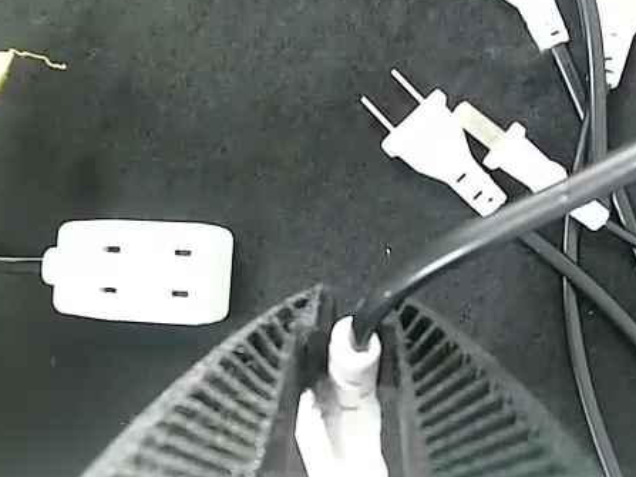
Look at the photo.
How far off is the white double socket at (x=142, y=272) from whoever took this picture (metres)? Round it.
0.19 metres
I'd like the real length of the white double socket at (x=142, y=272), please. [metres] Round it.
0.05 metres
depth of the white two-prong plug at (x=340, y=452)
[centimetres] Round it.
13 centimetres
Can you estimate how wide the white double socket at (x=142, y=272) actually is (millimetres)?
29 millimetres
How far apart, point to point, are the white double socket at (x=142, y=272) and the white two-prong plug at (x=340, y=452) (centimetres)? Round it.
9 centimetres
